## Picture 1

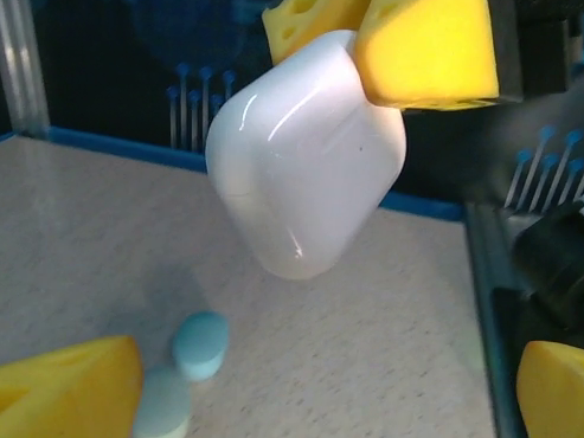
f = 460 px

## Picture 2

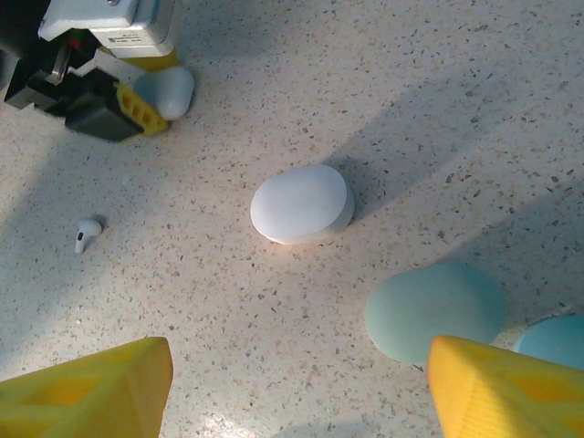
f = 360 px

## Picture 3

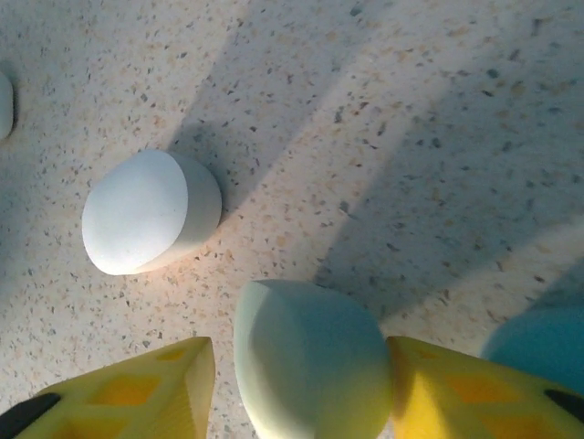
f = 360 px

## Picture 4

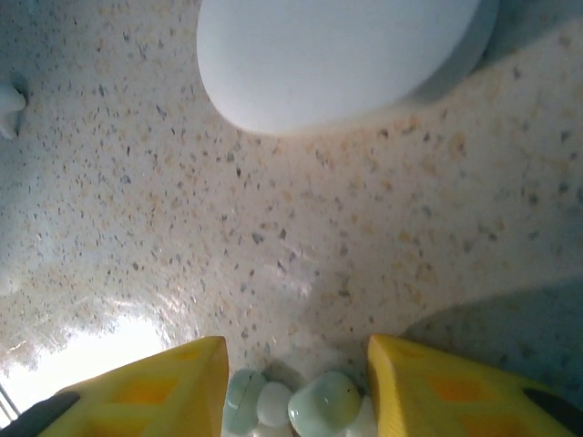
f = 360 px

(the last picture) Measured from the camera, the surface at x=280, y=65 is 7 centimetres away.
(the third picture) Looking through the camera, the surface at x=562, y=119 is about 10 centimetres away.
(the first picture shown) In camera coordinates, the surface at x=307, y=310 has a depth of 46 centimetres.
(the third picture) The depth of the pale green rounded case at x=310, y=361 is 8 centimetres.
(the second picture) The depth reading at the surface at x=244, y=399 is 21 centimetres.
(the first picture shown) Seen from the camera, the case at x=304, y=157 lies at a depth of 9 centimetres.
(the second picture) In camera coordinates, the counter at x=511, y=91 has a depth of 19 centimetres.
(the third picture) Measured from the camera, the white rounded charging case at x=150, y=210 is 13 centimetres away.
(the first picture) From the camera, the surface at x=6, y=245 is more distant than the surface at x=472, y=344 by 8 centimetres.
